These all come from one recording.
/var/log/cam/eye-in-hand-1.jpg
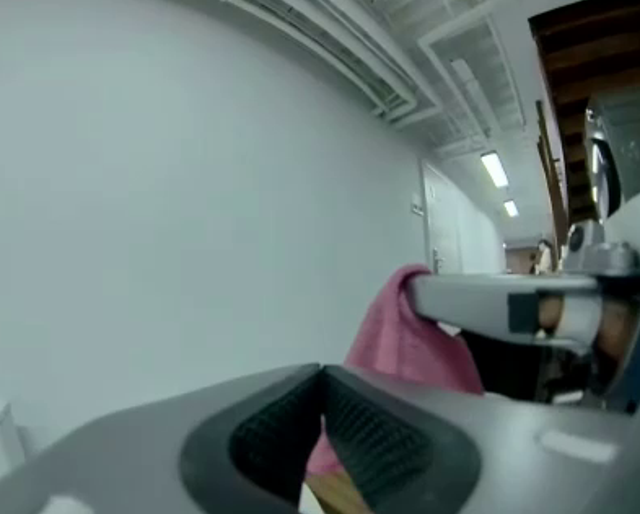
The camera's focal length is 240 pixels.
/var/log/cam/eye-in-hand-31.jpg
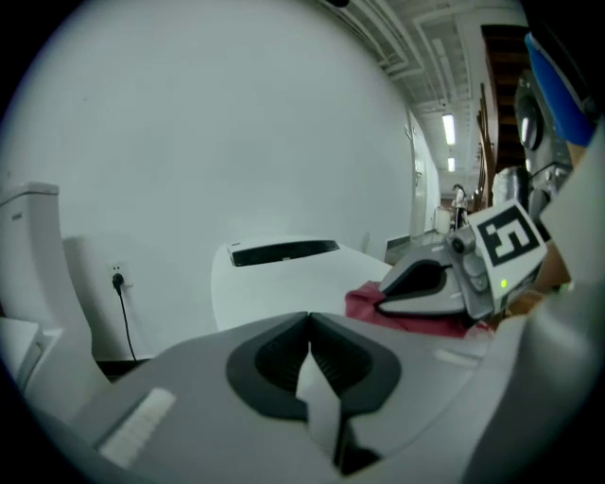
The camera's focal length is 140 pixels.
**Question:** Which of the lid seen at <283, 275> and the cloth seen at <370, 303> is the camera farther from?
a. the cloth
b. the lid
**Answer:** b.

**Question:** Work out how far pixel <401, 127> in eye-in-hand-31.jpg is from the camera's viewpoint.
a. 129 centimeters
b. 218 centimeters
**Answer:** a.

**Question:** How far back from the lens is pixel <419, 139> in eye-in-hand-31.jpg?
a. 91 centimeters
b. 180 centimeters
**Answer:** b.

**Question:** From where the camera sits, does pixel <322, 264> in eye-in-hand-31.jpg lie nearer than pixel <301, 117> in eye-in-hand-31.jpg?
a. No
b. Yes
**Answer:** b.

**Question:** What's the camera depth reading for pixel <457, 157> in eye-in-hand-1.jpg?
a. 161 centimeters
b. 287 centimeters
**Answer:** b.

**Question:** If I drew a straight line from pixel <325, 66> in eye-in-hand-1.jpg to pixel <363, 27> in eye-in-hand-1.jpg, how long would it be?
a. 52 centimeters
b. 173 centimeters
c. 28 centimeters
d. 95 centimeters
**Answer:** a.

